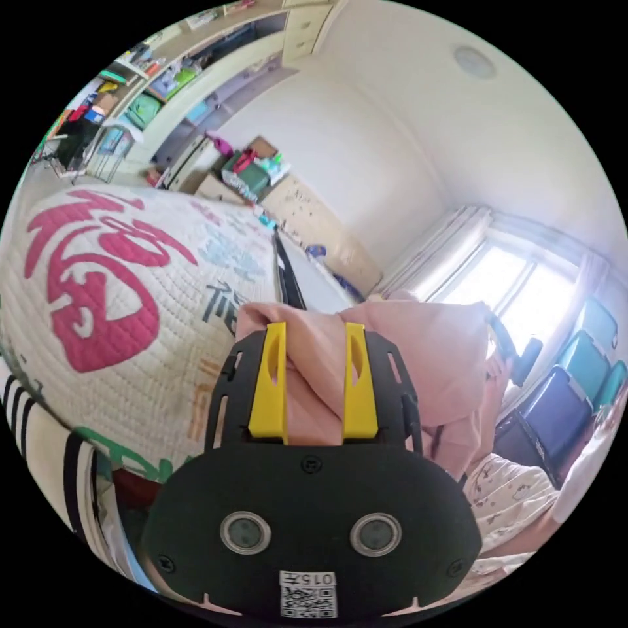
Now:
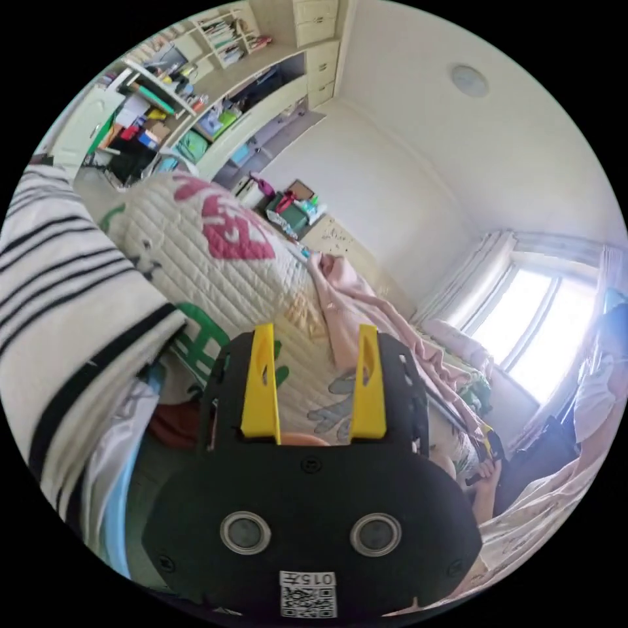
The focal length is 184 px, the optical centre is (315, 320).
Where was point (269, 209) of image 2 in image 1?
[225, 170]
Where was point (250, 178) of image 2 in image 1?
[206, 137]
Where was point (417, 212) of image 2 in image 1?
[390, 176]
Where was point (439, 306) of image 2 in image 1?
[407, 275]
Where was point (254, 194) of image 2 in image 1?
[209, 154]
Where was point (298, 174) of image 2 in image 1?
[261, 130]
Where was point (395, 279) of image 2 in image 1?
[362, 244]
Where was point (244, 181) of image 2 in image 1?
[198, 141]
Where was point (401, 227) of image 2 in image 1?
[371, 191]
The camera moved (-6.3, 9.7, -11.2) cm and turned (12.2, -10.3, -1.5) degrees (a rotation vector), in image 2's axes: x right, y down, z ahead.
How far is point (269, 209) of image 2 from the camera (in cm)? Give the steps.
In image 1: (225, 170)
Lens distortion: too large to triangulate
Depth ≈ 212.5 cm
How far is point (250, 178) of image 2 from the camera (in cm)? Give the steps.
In image 1: (206, 137)
Lens distortion: too large to triangulate
Depth ≈ 188.8 cm
